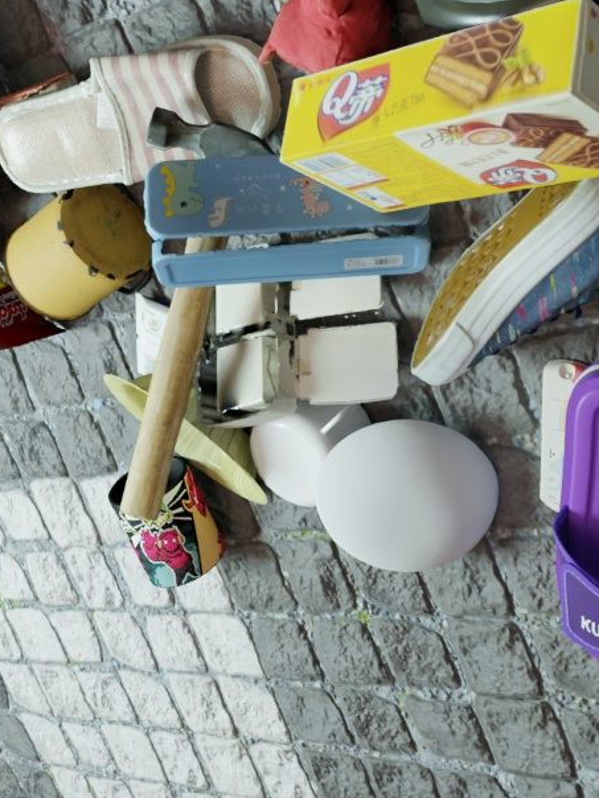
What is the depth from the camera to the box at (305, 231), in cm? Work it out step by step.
Opposite edges: (146, 225), (428, 209)
Real span across the view ≈ 21.2 cm
Apparent span = √((428 − 146)² + (225 − 209)²) = 282 px
Focal length ≈ 1210 px
Distance = focal length × real span ÷ apparent span = 1210 × 21.2 ÷ 282 = 91.0 cm
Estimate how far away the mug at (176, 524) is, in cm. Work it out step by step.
Opposite edges: (126, 474), (176, 586)
Real span across the view ≈ 12.1 cm
Apparent span = √((176 − 126)² + (586 − 474)²) = 123 px
Distance = focal length × real span ÷ apparent span = 1210 × 12.1 ÷ 123 = 119.0 cm
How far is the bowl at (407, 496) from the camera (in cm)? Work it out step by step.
Opposite edges: (315, 495), (499, 495)
Real span across the view ≈ 14.7 cm
Apparent span = 499 − 315 = 184 px
Distance = focal length × real span ÷ apparent span = 1210 × 14.7 ÷ 184 = 96.7 cm
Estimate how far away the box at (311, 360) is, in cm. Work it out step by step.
Opposite edges: (200, 361), (399, 361)
Real span across the view ≈ 16.1 cm
Apparent span = 399 − 200 = 199 px
Distance = focal length × real span ÷ apparent span = 1210 × 16.1 ÷ 199 = 97.9 cm
